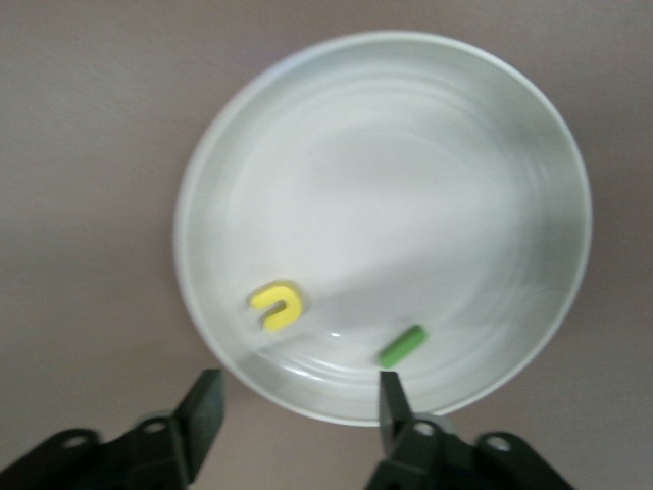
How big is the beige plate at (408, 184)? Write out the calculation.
Real size ≈ 19.5 cm
Edge pixels: (175, 261), (589, 194)
Size in pixels = √((589 - 175)² + (261 - 194)²) = 419 px
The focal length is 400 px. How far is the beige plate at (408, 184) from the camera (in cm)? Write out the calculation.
Depth = focal length · real size / size in pixels = 400 · 19.5 / 419 = 18.6 cm
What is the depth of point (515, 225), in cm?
20.4
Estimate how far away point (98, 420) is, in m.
0.24
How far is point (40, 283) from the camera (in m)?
0.21
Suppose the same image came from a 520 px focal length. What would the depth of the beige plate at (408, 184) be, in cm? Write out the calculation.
Depth = focal length · real size / size in pixels = 520 · 19.5 / 419 = 24.2 cm
